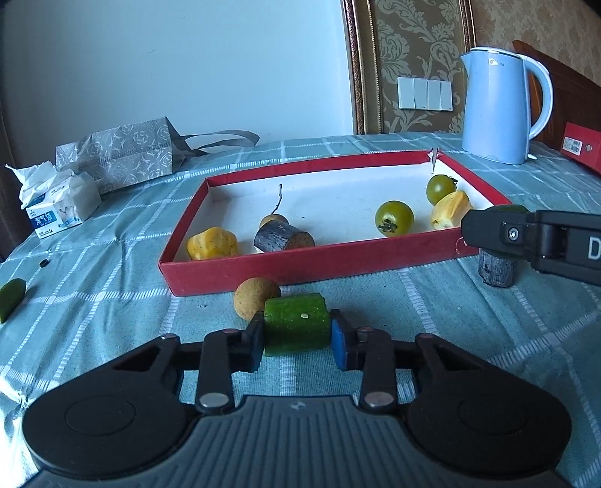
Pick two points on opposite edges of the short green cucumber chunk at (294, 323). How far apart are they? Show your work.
Real size ≈ 2.9 cm
Edges: (291, 296), (299, 353)
Size in the image = √((299 - 291)² + (353 - 296)²) = 58 px
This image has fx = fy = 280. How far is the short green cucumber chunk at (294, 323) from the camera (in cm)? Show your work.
Distance from the camera = focal length × real size / size in the image = 280 × 2.9 / 58 = 14.0 cm
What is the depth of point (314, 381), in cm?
14.2
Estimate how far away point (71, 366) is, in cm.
15.0
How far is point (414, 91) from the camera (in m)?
0.625
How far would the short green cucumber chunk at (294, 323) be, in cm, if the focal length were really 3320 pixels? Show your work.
Distance from the camera = focal length × real size / size in the image = 3320 × 2.9 / 58 = 166.0 cm
